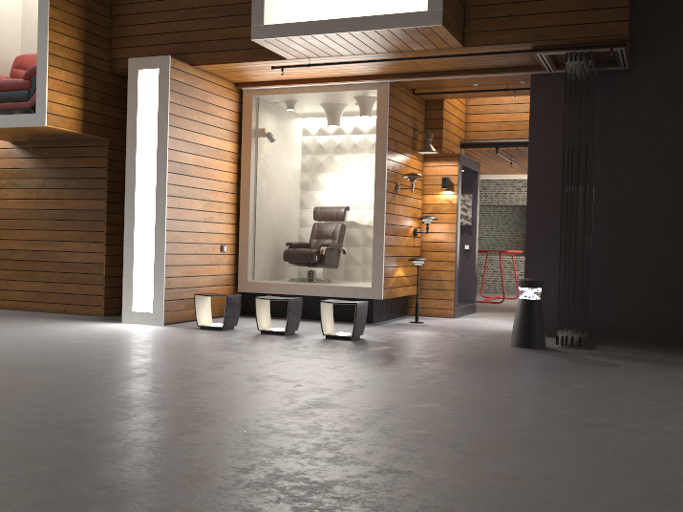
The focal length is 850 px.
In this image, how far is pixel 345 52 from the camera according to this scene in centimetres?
916

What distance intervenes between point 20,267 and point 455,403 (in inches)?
295

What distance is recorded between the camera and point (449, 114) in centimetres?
1231

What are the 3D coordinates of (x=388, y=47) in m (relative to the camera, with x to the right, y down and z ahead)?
(0.49, -2.19, 8.91)

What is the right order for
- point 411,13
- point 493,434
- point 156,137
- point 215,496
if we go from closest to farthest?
point 215,496 → point 493,434 → point 411,13 → point 156,137

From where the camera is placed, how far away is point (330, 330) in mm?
9004

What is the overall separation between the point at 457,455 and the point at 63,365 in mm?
3535

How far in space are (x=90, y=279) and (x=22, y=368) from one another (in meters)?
4.52

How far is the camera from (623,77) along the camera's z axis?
965cm

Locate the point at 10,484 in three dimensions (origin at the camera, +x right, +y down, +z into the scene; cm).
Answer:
(-128, 89, 322)

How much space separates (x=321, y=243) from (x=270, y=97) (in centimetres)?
217

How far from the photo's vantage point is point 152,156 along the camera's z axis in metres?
9.63

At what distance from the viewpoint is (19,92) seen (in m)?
9.66

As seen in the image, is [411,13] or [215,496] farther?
[411,13]

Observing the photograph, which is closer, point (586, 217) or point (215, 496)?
point (215, 496)

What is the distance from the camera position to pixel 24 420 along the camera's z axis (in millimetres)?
4356

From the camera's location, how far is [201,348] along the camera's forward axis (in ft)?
25.1

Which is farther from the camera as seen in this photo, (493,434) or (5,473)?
(493,434)

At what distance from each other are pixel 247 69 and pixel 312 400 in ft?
19.3

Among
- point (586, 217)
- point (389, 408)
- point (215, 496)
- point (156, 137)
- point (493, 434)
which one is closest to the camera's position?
point (215, 496)

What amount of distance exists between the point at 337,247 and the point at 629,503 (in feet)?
27.9

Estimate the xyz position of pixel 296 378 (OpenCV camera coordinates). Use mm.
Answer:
(-325, 884, 6084)

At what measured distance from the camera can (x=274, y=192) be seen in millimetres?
11843
